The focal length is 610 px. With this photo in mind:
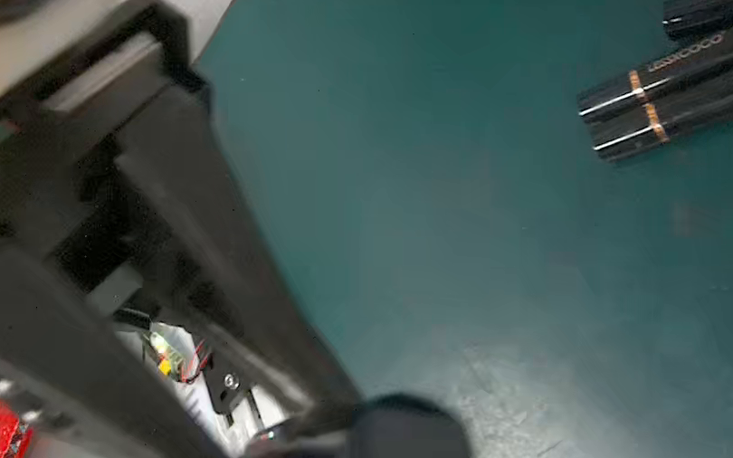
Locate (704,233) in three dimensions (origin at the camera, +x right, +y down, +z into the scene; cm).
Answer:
(15.5, 0.1, 32.9)

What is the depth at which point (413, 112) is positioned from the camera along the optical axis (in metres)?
0.460

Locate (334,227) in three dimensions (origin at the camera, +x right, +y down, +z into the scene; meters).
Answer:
(-0.028, -0.002, 0.482)

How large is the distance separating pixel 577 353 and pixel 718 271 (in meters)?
0.073

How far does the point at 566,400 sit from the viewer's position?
1.144ft

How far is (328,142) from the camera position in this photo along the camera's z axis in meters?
0.509

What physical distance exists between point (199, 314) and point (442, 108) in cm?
34.1

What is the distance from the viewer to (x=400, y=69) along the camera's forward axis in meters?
0.479

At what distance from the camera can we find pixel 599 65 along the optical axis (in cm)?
38.0

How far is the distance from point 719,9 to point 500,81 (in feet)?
0.394

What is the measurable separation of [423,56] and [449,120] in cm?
6.0

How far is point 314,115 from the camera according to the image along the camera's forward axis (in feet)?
1.742

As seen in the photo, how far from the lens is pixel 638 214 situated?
34.9cm

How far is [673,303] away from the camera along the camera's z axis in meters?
0.330

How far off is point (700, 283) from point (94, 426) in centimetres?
29.6

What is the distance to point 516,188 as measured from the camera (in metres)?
0.394

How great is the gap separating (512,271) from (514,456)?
9.4 centimetres

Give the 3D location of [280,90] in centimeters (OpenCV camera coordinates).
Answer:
(-8.5, -12.5, 57.2)
